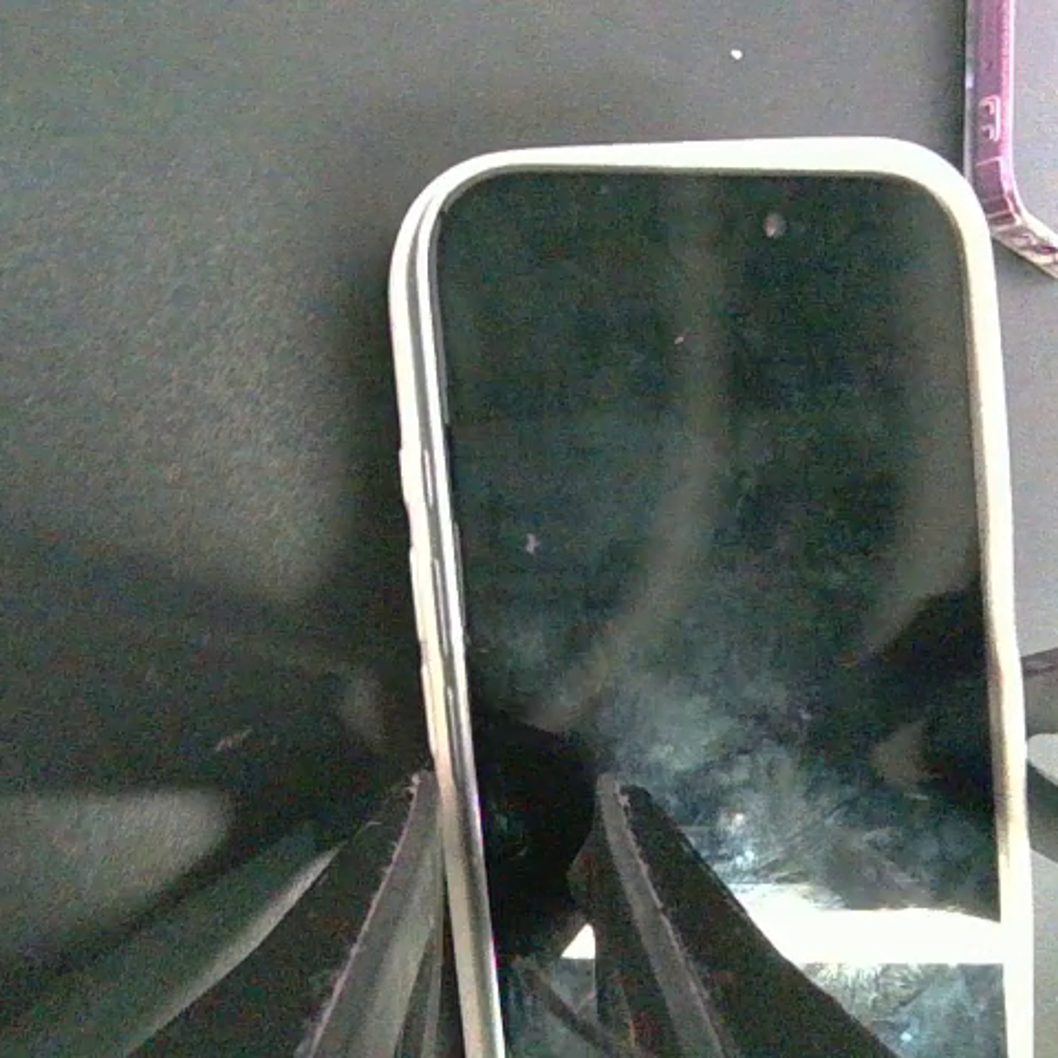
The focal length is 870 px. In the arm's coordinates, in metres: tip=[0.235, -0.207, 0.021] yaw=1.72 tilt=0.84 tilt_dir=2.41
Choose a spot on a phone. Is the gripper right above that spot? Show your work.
Phone: pixel (699, 369)
Going straight down, the gripper lands at: (513, 834)
Gap right in the picture ≈ 0.018 m
Gap up in the picture ≈ 0.053 m
Picture right, in the arm's axes = (cos(yaw), sin(yaw)) = (cos(1.72), sin(1.72)) = (-0.149, 0.989)
Picture up, in the arm's axes = (-sin(yaw), cos(yaw)) = (-0.989, -0.149)
Move = gap right · picture right + gap up · picture up = 0.018 · (-0.149, 0.989) + 0.053 · (-0.989, -0.149) = (-0.055, 0.010) m
Target = tip + move = (0.235, -0.207) + (-0.055, 0.010) = (0.180, -0.197) m
Length of the move = √((-0.055)² + 0.010²) = 0.056 m
Lined up (within 0.02 m)? 0.056 ≥ 0.02, so no
